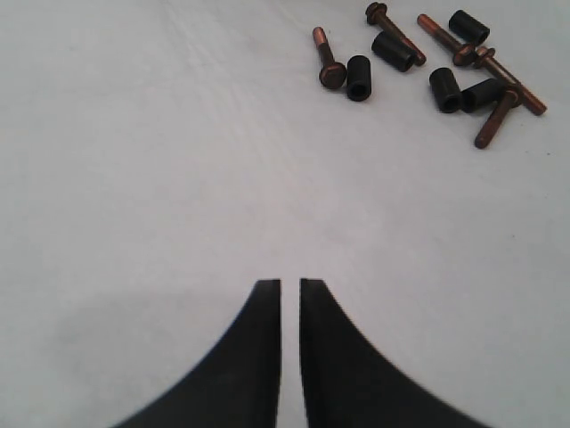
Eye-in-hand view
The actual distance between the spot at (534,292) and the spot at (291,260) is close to 129 mm.
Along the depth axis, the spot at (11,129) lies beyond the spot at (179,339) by 55 mm.
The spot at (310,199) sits 245 mm from the camera.
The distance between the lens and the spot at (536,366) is 204 mm.
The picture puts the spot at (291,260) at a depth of 217 mm.
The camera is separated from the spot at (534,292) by 232 mm.
